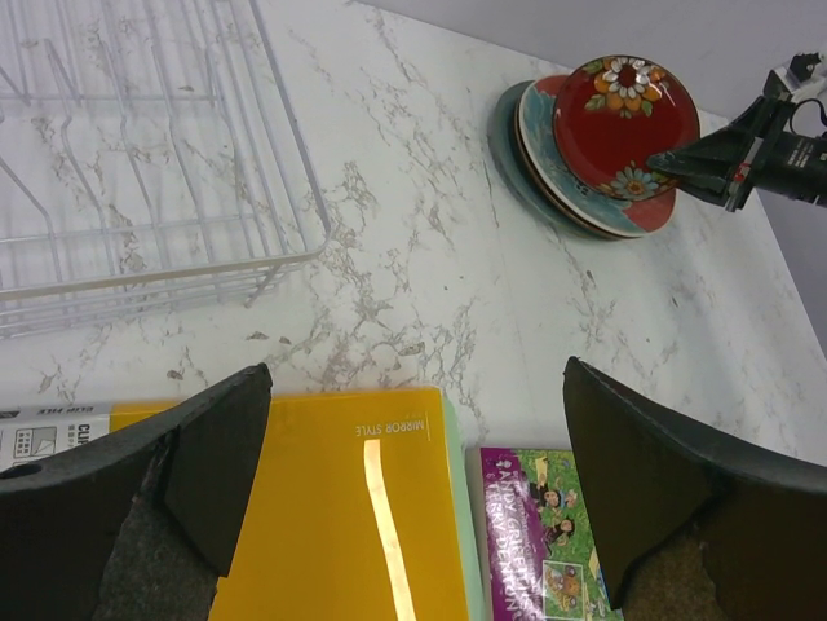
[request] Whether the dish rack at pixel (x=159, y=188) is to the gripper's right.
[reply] no
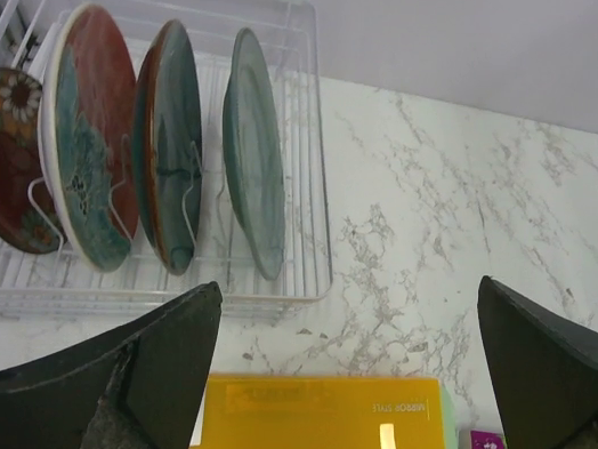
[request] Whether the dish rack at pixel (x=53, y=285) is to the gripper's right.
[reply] no
